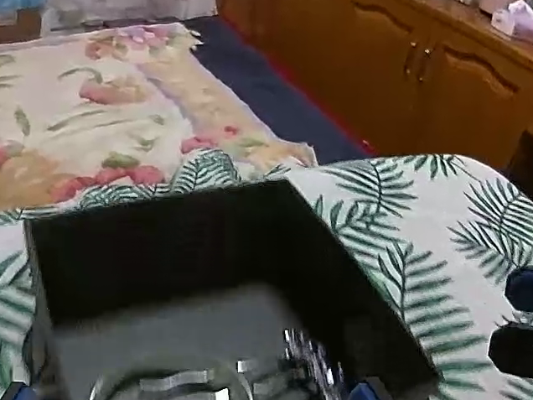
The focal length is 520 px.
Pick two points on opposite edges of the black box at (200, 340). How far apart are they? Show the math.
True size ≈ 14.0 cm
Opposite edges: (59, 386), (373, 286)
Size in pixels = sqrt((373 - 59)^2 + (386 - 286)^2) = 330 px
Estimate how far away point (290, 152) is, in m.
0.917
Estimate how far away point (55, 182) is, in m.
0.774
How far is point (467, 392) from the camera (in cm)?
23.5
